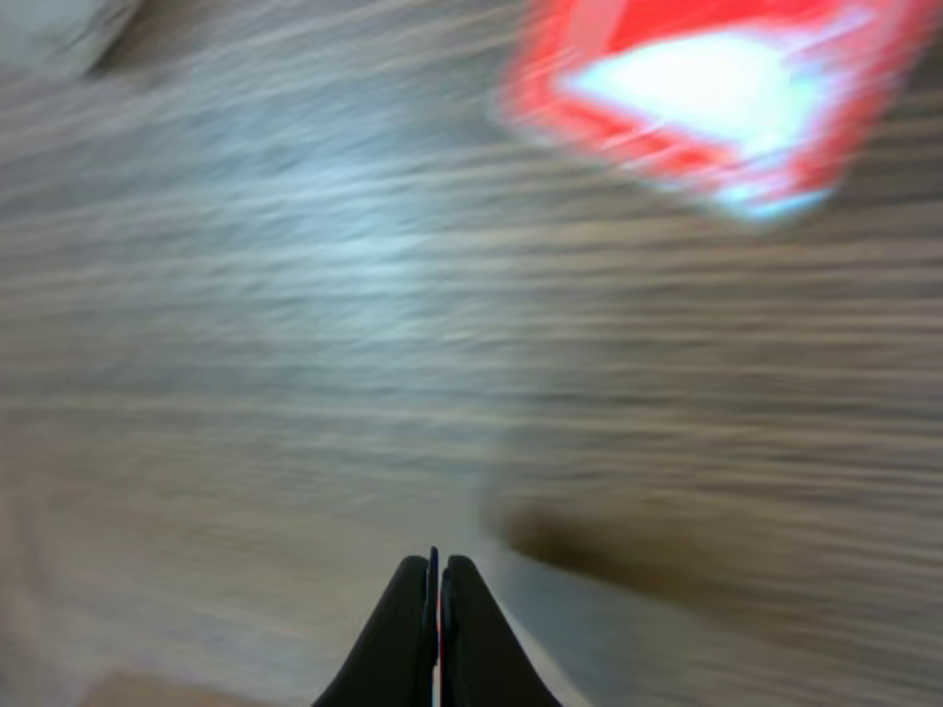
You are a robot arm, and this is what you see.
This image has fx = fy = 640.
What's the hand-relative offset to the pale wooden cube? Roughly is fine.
Left by 0.07m, up by 0.08m, forward by 0.06m
